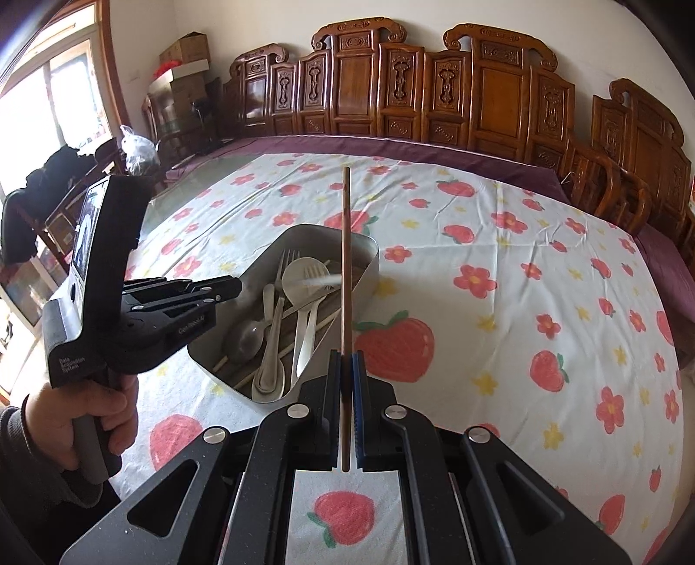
Which is closer to where the photo was taken from, point <534, 213> or point <358, 167>?
Point <534, 213>
Between point <431, 90> and point <263, 147>, which is at greater depth?
Point <263, 147>
How far away does point <498, 380> sit from the point where this was shot?
About 21.9 centimeters
How far away does point <217, 258> sit from the point where this was shot?
About 39.0 centimeters
Less than 80 centimeters between the lens and point <410, 195>?
Yes
